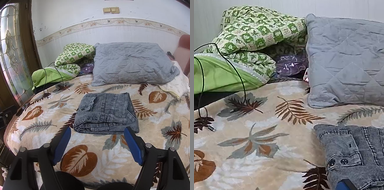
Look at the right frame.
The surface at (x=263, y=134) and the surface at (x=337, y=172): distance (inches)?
I get 9.5 inches.
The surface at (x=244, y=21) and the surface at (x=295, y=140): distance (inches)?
I get 21.2 inches.
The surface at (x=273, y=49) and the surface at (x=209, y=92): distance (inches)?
I get 15.3 inches.
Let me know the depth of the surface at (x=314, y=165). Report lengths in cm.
Around 39.6 centimetres.
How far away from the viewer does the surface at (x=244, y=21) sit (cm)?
I'd estimate 74.1 centimetres.
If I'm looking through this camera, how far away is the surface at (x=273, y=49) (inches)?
It's roughly 34.0 inches from the lens.
